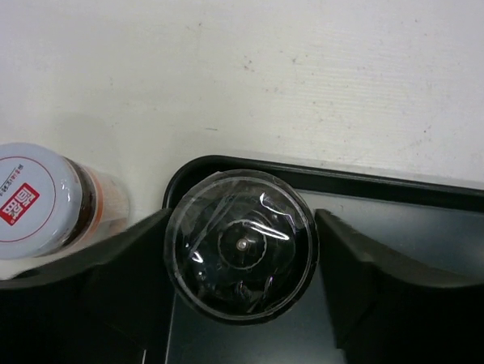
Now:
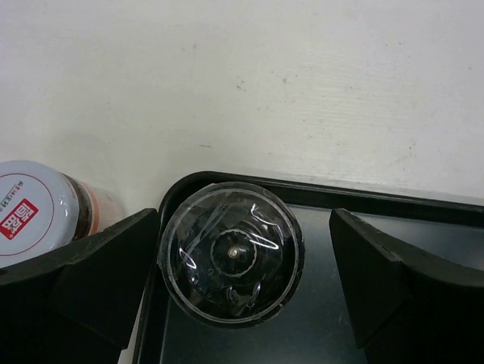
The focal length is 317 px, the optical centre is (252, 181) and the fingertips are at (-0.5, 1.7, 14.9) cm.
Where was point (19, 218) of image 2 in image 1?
[20, 203]
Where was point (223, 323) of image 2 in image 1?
[234, 320]
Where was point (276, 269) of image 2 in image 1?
[289, 262]
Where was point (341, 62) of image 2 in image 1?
[353, 41]
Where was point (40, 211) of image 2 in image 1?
[41, 196]
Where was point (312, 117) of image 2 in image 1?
[323, 99]
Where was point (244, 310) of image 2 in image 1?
[256, 307]
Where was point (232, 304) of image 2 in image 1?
[243, 300]
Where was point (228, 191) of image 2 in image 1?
[235, 180]
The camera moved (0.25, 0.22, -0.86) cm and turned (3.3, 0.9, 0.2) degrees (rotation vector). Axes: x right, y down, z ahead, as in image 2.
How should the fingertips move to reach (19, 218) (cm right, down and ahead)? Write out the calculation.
Same point in image 1: (20, 203)
Lens distortion: small
With the camera's turn undone = (20, 203) rotated by (-3.3, -0.9, -0.2) degrees = (11, 223)
Shift in x = 11 - 19 = -8 px, too small to triangulate
Depth: about 16.8 cm
Right of the camera: about -12.6 cm
Down from the camera: about 2.0 cm
From the fingertips = (right, down, depth) - fingertips = (-12.6, 2.0, 16.8) - (-0.5, 1.7, 14.9) = (-12.1, 0.3, 1.9) cm
Between the fingers? no
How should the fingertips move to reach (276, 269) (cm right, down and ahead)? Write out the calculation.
Same point in image 1: (289, 262)
Lens distortion: small
With the camera's turn undone = (289, 262) rotated by (-3.3, -0.9, -0.2) degrees = (285, 281)
Shift in y = 281 - 269 = 12 px
Pixels from centre = 281 - 181 = 100 px
Depth = (focal length * move down - pixels from centre * move ahead) / shift = (317 * 0.22 - 100 * (-0.86)) / 12 = (69.74 - (-86)) / 12 = 155.74 / 12 = 13.0 cm
Right of the camera = (x - centre x) * depth / focal length = (276 - 252) * 13.0 / 317 = 1.0 cm
Down from the camera = (y - centre y) * depth / focal length = (269 - 181) * 13.0 / 317 = 3.6 cm
From the fingertips = (right, down, depth) - fingertips = (1.0, 3.6, 13.0) - (-0.5, 1.7, 14.9) = (1.5, 1.9, -1.9) cm
Between the fingers? maybe
